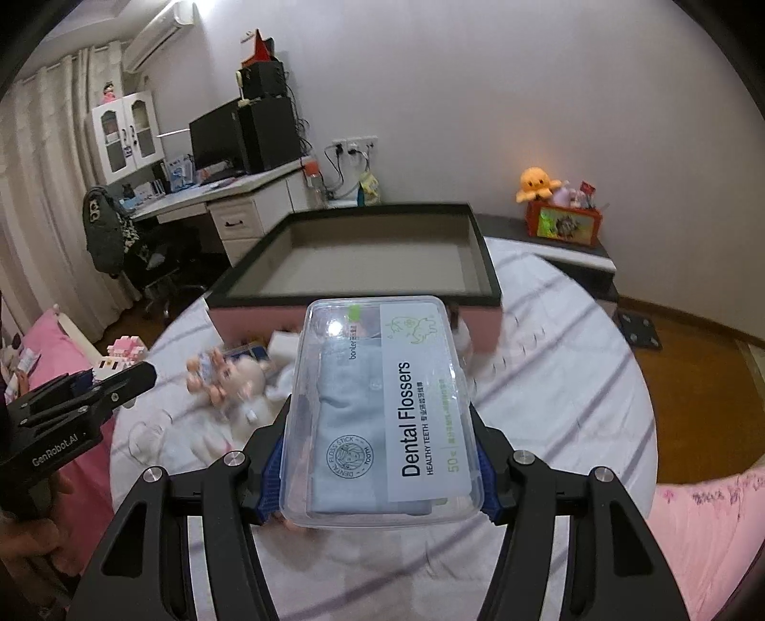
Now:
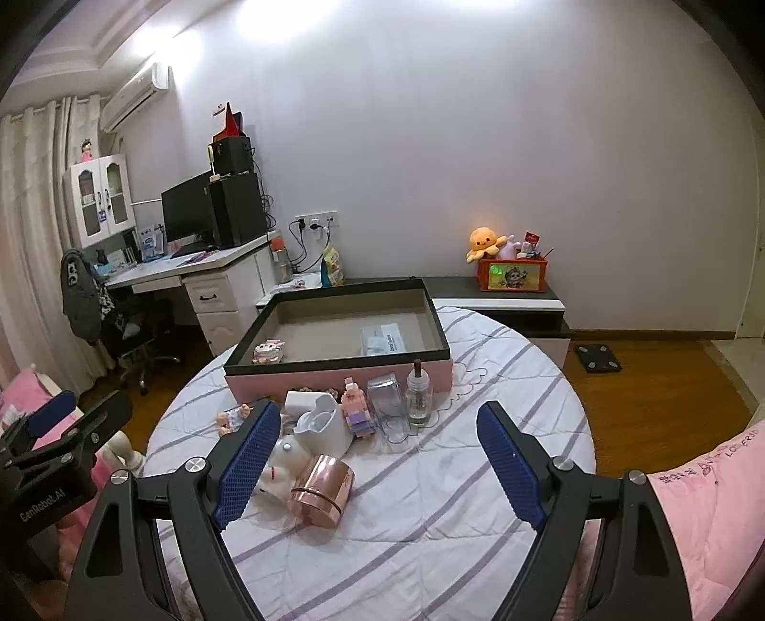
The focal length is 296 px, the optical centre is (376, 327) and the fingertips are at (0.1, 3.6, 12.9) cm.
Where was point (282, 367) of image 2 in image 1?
[277, 300]
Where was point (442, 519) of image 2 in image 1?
[452, 551]
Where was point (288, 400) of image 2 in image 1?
[273, 344]
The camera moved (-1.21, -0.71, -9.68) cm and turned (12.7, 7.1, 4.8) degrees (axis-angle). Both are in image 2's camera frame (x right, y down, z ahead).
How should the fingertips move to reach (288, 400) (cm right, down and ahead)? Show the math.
In image 1: (273, 344)
Lens distortion: small
Without the rotation = (273, 344) rotated by (-12.7, -7.1, -4.8) degrees = (229, 426)
Parallax in x = 229 - 288 = -59 px
Pixels from centre = 229 - 376 = -147 px
Depth = (focal length * move right - pixels from centre * move ahead) / parallax = (296 * (-1.21) - (-147) * (-9.68)) / (-59) = (-358.16 - 1422.96) / (-59) = -1781.12 / (-59) = 30.2 cm
Right of the camera ~ -9.5 cm
Down from the camera ~ 7.8 cm
Offset = (right, down, depth) - fingertips = (-9.5, 7.8, 30.2) - (0.1, 3.6, 12.9) = (-9.6, 4.2, 17.3) cm
Between the fingers? no
